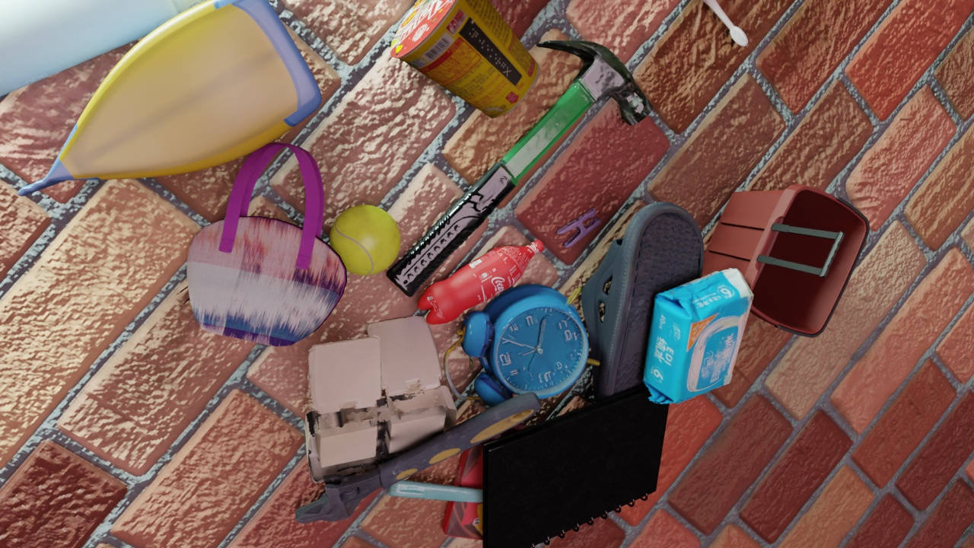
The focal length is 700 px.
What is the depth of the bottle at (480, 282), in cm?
70.4
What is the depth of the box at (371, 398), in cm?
68.0
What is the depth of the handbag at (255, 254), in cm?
61.1
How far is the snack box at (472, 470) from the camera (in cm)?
76.7
